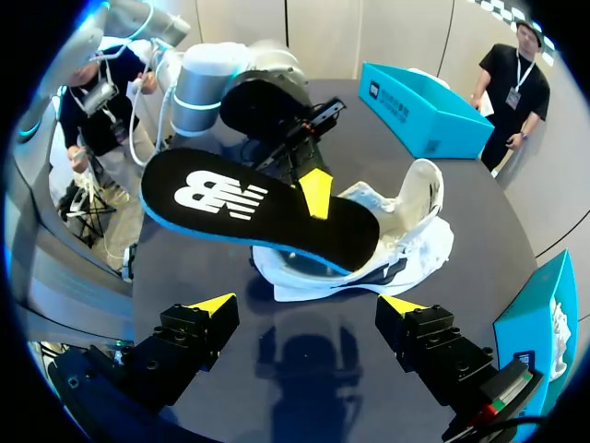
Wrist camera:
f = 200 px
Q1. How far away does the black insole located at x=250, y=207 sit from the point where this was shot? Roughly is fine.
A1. 4 inches.

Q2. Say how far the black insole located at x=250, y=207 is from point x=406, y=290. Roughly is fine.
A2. 10 inches.

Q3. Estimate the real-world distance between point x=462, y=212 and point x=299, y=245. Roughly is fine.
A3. 15 inches.

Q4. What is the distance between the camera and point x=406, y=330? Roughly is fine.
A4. 3 inches.

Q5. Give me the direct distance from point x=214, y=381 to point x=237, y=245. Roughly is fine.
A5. 9 inches.

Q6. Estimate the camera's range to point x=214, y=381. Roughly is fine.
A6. 7 inches.

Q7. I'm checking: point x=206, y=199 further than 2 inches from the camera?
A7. Yep.

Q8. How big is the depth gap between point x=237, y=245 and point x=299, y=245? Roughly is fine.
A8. 6 inches.

